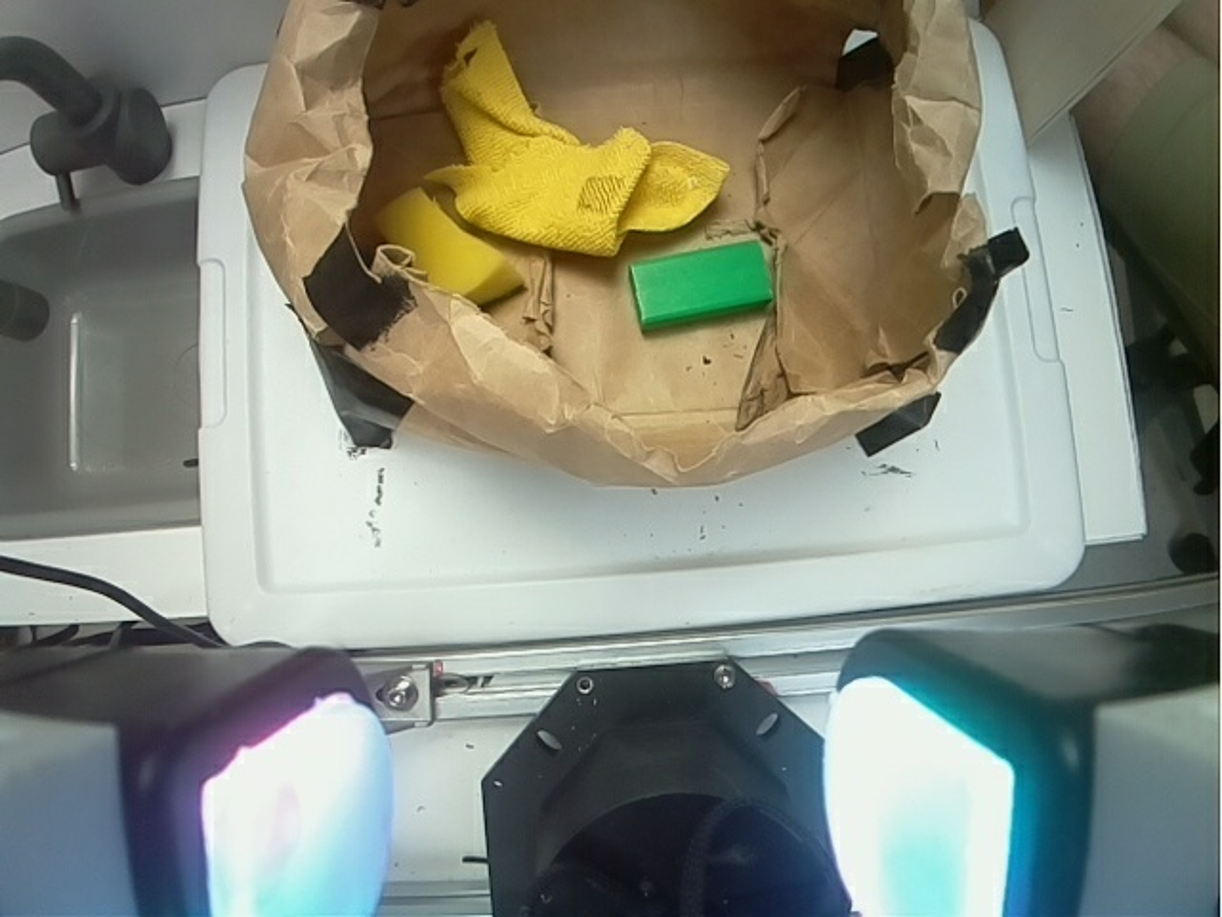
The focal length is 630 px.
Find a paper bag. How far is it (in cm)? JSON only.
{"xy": [846, 148], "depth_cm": 30.0}
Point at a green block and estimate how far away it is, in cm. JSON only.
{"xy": [701, 285], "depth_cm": 28.8}
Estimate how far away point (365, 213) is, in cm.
28.3
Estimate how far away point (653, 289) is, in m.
0.29
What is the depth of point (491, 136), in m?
0.29
